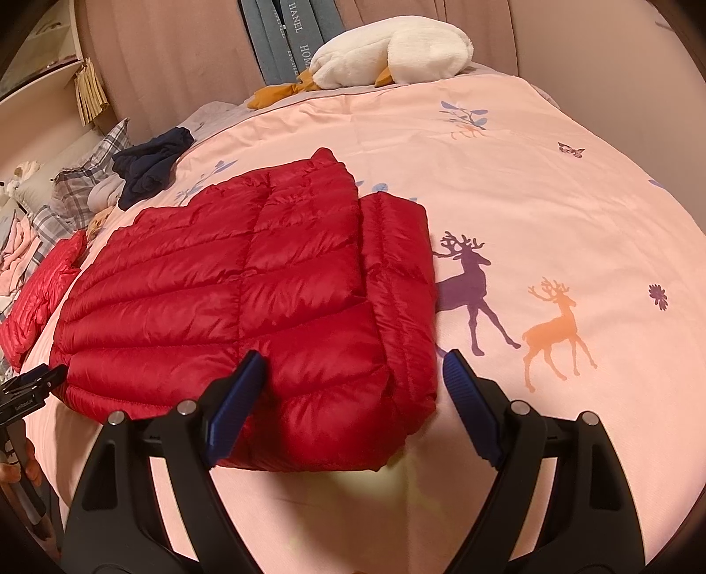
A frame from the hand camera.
point (264, 415) camera distance - 10.4 cm
lens-to-point (229, 222) distance - 17.3 cm
sensor-to-point (229, 389) distance - 8.2 cm
extra camera distance point (423, 114) compared to the bed @ (552, 186) - 25.5 cm
camera range to point (548, 205) - 21.7 cm
closer: point (182, 468) or point (499, 201) - point (182, 468)
straight-line distance point (229, 389) to the bed @ (552, 186) - 34.5 cm
